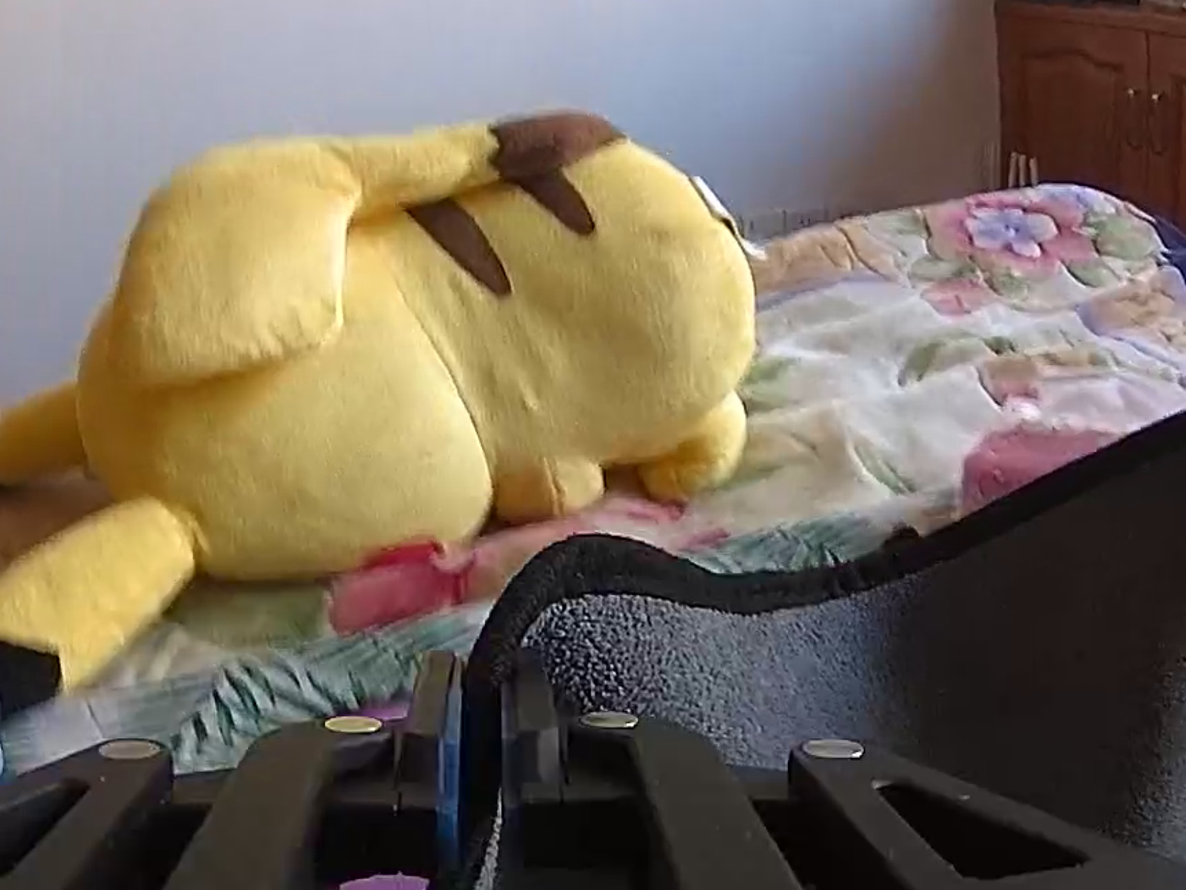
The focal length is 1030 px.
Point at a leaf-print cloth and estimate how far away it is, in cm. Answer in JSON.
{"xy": [949, 349], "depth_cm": 69.2}
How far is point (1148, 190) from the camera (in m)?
1.342
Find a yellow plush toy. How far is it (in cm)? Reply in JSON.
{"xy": [345, 349], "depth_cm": 48.2}
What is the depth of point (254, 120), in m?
1.378
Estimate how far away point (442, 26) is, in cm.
138.9
